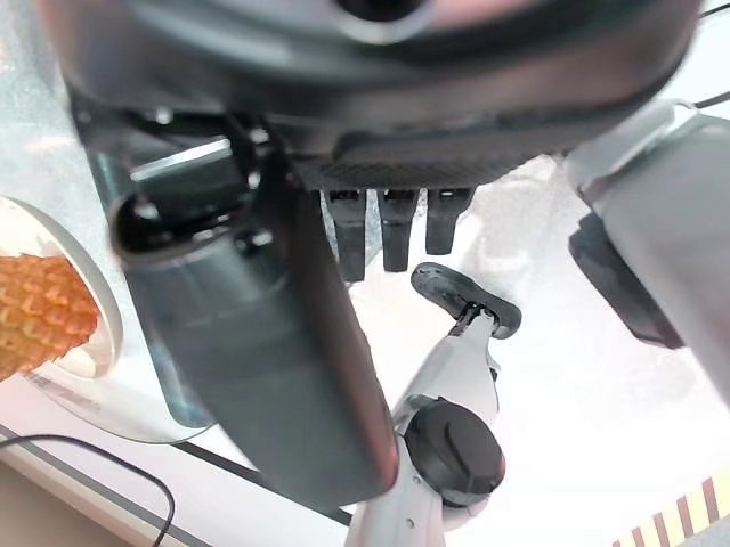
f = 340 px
Operator: How much more distant than pixel (313,374) is pixel (650,145) (inches)?
Robot: approx. 5.8 in
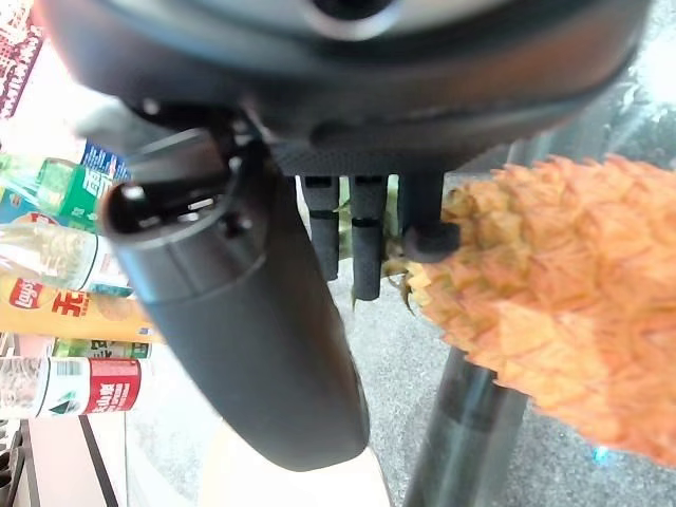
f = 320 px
Operator: How much more distant than pixel (150,47) is pixel (644,362) (inches)?
Robot: approx. 1.8 in
